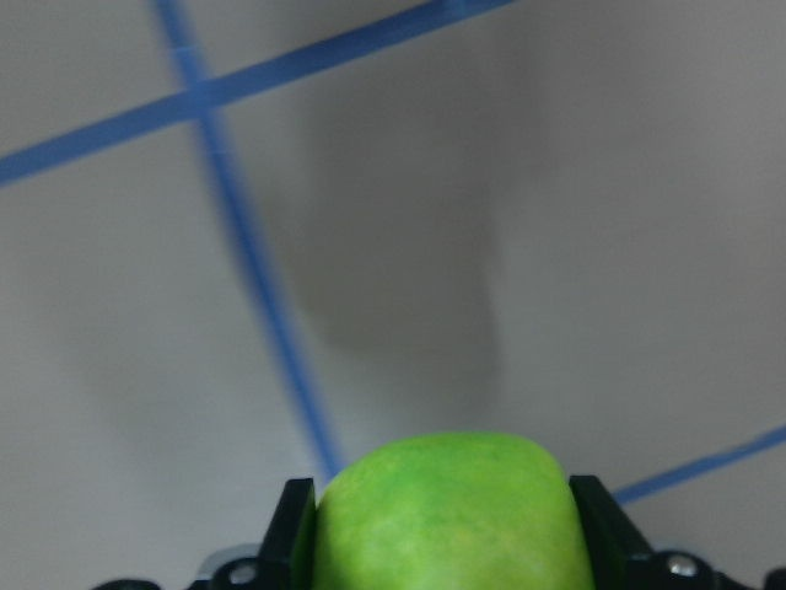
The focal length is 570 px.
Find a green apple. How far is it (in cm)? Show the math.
Location: (451, 510)
Edges: (317, 511), (576, 511)
Size in pixels = 576 − 317 = 259 px
Real size ≈ 6.6 cm
Distance = focal length × real size / size in pixels = 570 × 6.6 / 259 = 14.5 cm
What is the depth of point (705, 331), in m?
0.26
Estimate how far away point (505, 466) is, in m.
0.15
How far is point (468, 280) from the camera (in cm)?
24.1
